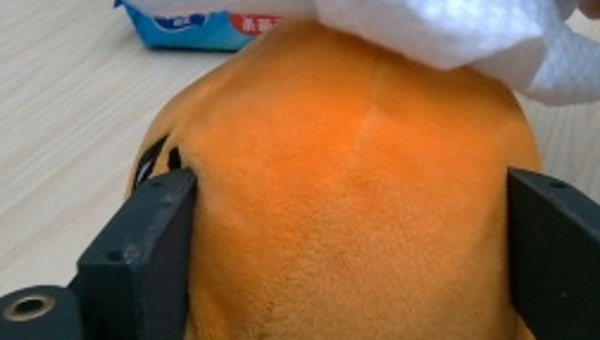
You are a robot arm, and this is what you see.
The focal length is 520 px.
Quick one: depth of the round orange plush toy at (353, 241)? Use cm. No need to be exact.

9 centimeters.

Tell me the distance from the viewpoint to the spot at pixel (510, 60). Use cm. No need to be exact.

10 centimeters.

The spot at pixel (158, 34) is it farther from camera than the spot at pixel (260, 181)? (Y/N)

Y.

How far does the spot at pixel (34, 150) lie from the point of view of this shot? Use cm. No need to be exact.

27 centimeters.

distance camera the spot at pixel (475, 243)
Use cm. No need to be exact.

9 centimeters.

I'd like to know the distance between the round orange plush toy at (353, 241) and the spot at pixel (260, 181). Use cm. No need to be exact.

2 centimeters.

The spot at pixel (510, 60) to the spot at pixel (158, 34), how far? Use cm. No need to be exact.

26 centimeters.

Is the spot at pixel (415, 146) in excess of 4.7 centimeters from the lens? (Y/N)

Y.

